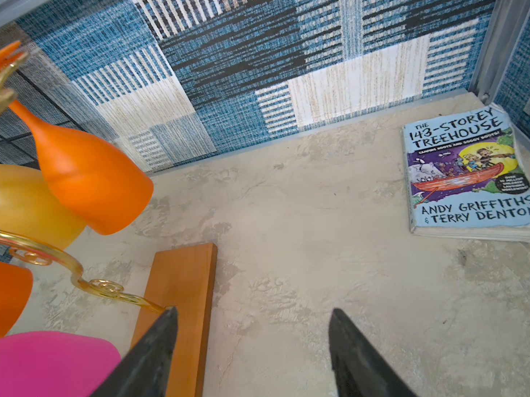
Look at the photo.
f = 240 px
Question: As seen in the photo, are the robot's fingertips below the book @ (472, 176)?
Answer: yes

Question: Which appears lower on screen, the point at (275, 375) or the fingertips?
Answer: the point at (275, 375)

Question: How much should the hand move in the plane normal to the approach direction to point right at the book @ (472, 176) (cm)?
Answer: right by 29.7; down by 4.7

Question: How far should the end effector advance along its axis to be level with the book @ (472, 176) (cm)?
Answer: 24.3

